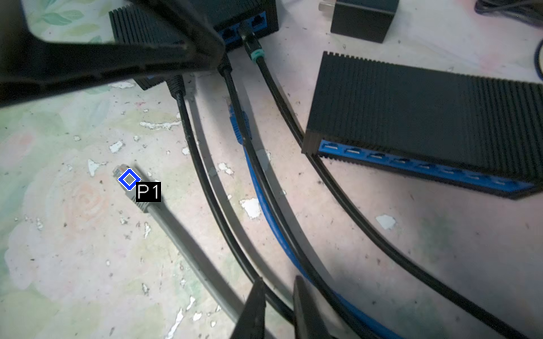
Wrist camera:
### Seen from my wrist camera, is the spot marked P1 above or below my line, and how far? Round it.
up 0.02 metres

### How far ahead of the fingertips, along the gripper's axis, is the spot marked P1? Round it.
approx. 0.07 metres

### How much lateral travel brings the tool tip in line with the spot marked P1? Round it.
left 0.11 metres

